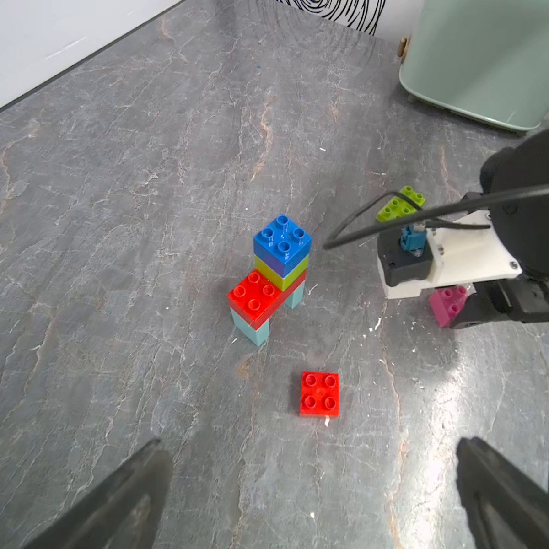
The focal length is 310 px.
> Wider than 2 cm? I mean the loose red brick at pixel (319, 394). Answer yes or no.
Yes.
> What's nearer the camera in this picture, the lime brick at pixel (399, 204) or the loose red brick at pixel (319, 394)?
loose red brick
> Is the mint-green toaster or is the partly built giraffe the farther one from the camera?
mint-green toaster
